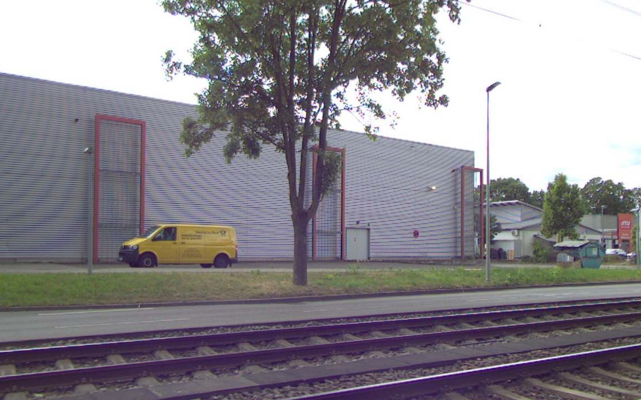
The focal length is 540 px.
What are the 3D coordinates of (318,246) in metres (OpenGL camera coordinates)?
(-0.20, -3.06, -37.22)

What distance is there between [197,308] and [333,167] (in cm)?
736

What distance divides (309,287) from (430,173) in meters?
28.7

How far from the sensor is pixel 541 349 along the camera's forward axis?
7.39 meters

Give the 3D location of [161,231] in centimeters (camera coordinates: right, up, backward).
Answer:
(-727, -140, -2437)

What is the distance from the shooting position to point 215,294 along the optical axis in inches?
639

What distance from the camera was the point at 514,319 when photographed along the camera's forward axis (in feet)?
35.7

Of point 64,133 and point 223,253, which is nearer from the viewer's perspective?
point 223,253

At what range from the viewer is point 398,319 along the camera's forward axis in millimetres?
9831

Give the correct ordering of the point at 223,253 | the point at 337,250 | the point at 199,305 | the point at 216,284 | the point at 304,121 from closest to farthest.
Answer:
the point at 199,305 < the point at 216,284 < the point at 304,121 < the point at 223,253 < the point at 337,250

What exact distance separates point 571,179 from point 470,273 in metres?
49.2

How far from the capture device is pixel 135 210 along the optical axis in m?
29.7

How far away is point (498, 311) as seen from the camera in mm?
11477

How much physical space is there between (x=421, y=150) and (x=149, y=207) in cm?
2290

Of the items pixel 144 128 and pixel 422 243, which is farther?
pixel 422 243

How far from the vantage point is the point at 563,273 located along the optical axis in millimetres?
26094

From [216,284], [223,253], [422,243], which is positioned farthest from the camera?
[422,243]

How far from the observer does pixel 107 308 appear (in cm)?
1366

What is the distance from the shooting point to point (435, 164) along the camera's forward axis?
45248 mm

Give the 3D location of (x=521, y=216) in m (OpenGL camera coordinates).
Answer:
(27.94, -2.29, -77.71)

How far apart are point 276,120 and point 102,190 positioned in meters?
14.6

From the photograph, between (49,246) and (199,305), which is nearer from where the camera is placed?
(199,305)

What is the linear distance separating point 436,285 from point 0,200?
2092 centimetres
